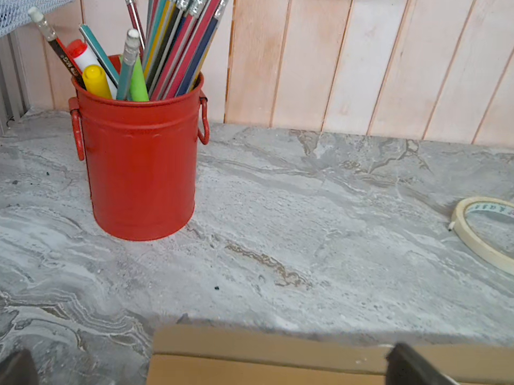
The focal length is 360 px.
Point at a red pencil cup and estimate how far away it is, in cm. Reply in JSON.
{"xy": [134, 138], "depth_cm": 24.7}
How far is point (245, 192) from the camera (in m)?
0.35
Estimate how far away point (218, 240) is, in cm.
29.5
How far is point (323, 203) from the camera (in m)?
0.34
